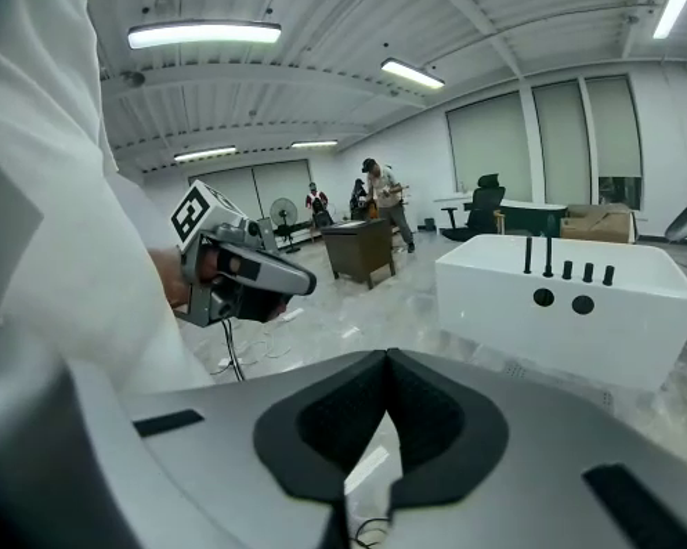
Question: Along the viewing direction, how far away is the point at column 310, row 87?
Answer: That's 246 cm.

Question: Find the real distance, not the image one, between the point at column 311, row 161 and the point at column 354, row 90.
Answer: ~353 cm

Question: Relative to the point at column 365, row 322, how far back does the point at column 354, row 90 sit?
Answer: 53 cm, approximately.

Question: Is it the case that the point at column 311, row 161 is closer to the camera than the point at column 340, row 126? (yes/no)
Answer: No.

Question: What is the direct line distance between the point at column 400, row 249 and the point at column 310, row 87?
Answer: Approximately 302 cm.

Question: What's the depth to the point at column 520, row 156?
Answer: Close to 239 cm.

